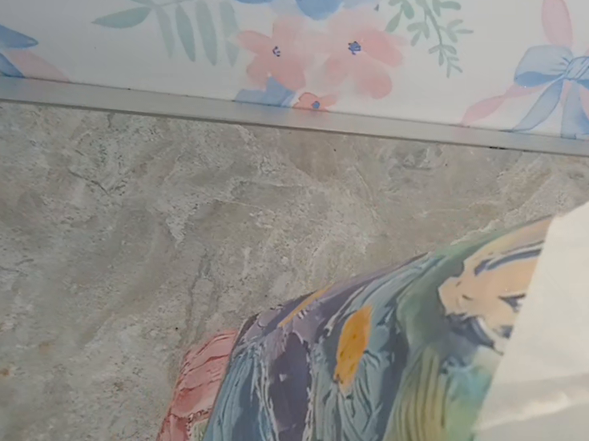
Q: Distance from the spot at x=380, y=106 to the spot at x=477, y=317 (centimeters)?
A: Around 47.3 cm.
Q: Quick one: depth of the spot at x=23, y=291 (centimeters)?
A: Around 40.3 cm.
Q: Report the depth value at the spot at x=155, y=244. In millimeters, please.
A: Around 433 mm.
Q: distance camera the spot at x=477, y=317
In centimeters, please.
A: Around 10.1 cm.
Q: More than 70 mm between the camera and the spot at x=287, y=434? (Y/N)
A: Y.
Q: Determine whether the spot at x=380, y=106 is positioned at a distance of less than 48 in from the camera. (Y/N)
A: Y.
